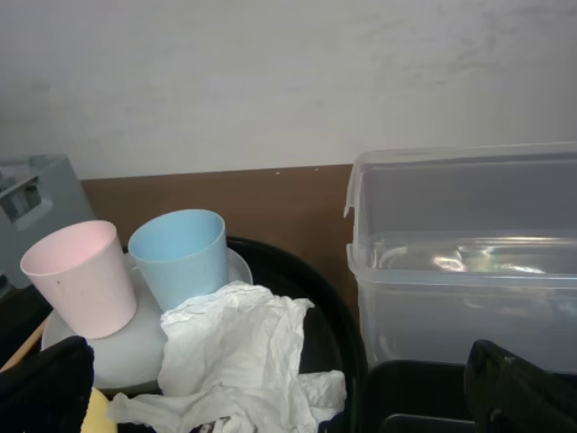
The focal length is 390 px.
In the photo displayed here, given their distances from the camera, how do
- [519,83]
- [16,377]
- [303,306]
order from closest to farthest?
[16,377], [303,306], [519,83]

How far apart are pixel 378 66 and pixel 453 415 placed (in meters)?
0.445

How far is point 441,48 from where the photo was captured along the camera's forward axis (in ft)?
1.703

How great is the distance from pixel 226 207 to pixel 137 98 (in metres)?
0.245

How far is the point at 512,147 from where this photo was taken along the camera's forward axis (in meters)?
0.351

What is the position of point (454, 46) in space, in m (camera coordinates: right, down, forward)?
(0.219, -0.224, 0.515)

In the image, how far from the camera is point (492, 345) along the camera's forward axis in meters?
0.089

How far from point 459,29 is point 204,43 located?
0.346 metres

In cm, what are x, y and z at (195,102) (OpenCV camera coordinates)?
(-14.6, -17.8, 60.5)

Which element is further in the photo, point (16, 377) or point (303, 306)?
point (303, 306)

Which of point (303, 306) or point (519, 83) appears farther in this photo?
point (519, 83)

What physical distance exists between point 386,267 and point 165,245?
207mm

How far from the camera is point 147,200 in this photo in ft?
1.953

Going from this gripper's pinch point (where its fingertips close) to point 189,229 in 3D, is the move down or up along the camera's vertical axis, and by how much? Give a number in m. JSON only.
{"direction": "up", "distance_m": 0.023}

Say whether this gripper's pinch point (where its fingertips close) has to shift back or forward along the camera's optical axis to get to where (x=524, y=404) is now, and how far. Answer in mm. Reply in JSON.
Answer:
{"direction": "back", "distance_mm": 21}

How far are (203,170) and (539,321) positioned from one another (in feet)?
1.786

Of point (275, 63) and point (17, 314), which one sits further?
point (275, 63)

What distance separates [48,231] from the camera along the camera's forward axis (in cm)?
46.6

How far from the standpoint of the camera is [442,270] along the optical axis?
1.207 ft

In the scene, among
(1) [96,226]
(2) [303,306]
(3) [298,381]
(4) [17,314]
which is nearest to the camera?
(3) [298,381]

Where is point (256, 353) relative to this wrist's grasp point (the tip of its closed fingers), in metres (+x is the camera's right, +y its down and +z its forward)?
(-0.016, 0.049, 0.143)

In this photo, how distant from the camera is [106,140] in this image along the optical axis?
0.661 meters

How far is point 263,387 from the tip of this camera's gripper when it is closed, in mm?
145

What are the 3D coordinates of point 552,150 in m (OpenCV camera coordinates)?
(0.228, -0.057, 0.341)

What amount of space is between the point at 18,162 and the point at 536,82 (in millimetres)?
718

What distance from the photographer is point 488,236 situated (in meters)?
0.390

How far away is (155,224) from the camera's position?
32.9 centimetres
